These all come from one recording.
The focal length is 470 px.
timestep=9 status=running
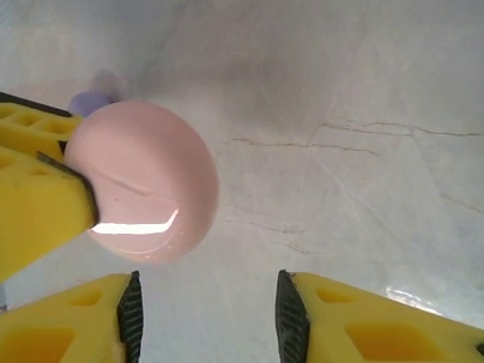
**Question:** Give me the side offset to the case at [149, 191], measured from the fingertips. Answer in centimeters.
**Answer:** left: 1.6 cm

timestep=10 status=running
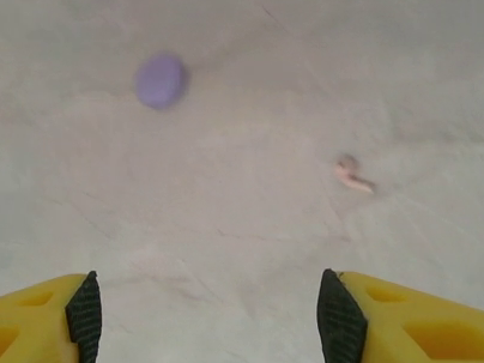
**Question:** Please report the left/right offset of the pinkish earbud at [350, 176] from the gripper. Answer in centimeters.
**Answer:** right: 10.6 cm

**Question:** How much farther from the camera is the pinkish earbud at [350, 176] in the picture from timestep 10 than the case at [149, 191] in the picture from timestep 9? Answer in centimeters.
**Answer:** 21.2 cm

